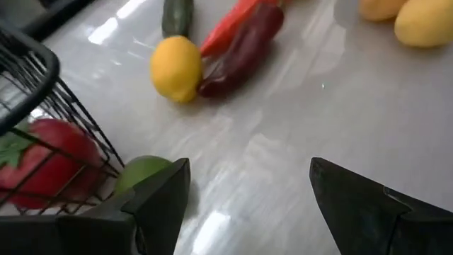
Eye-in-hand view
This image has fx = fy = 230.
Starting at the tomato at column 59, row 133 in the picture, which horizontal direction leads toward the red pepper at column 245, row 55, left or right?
right
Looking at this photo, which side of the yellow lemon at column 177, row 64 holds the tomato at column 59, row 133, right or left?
left
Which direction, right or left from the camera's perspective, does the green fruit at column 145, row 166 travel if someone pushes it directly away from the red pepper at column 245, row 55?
left
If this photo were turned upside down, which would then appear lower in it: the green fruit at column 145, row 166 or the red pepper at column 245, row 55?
the red pepper
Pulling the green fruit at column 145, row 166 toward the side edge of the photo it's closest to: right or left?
left
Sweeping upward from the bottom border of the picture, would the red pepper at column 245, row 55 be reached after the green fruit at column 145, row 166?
yes
